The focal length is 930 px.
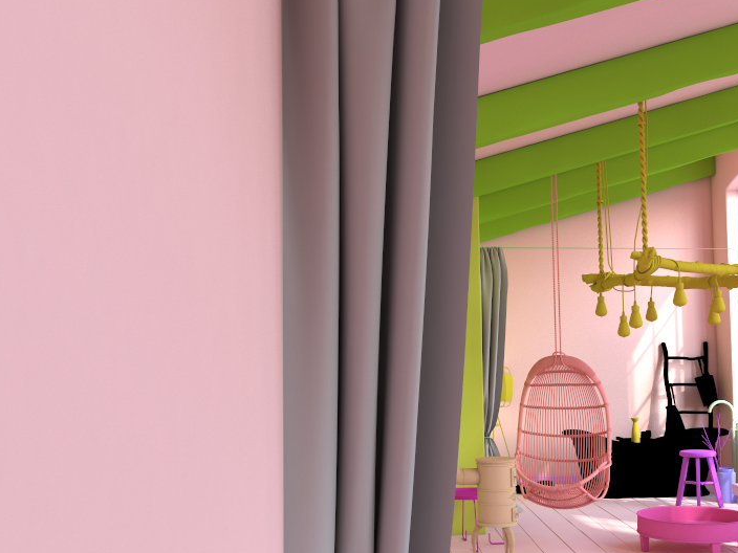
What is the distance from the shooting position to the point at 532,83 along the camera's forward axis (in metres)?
5.61

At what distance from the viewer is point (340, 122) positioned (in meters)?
1.78

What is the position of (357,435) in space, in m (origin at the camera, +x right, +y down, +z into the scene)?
(-0.02, 0.29, 1.68)

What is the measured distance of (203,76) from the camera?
3.10ft

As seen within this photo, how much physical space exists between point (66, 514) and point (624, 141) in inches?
299

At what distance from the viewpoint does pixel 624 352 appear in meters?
11.7

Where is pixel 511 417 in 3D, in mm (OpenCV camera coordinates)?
(1787, 1775, 11613)

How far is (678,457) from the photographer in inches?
405

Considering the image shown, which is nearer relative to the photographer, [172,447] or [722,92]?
[172,447]

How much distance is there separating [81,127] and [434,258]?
131 cm

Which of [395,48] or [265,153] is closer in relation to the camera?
[265,153]

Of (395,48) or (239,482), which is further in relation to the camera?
(395,48)

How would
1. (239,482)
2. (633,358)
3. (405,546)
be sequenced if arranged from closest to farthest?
(239,482) → (405,546) → (633,358)

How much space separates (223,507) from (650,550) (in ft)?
23.6

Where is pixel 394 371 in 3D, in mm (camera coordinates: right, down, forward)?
(47, 175, 1705)

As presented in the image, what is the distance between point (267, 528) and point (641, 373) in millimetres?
10911

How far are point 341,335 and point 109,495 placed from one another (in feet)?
3.87

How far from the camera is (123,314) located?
0.62m

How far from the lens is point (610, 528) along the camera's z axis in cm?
846

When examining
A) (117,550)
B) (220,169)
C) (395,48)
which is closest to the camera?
(117,550)

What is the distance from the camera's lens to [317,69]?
177cm

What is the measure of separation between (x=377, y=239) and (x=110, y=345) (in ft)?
3.76

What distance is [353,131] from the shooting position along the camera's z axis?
5.74 ft
